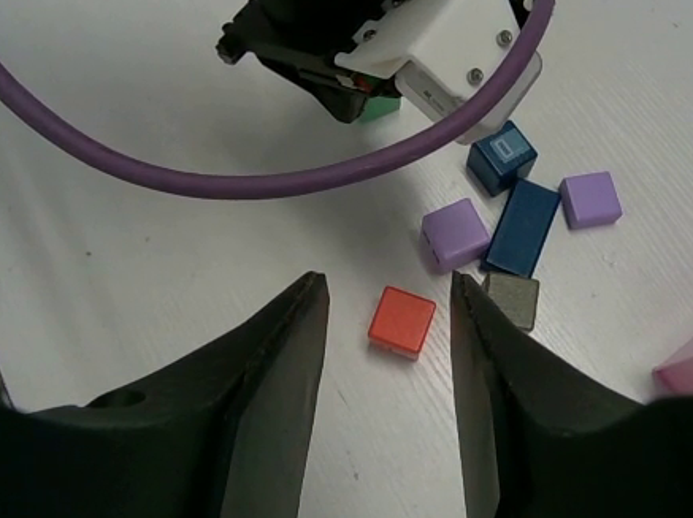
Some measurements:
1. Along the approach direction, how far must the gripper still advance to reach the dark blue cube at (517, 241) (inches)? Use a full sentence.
In the pointing direction, the distance still to close between the jaws and the dark blue cube at (517, 241) is 5.5 inches.
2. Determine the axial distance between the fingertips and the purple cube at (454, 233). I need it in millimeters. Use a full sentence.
Along where the gripper points, the separation between its tips and the purple cube at (454, 233) is 133 millimeters.
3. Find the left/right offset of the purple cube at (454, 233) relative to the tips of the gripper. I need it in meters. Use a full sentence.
Seen from the wrist camera, the purple cube at (454, 233) is offset from the fingertips by 0.028 meters to the right.
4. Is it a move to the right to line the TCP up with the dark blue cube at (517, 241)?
Yes.
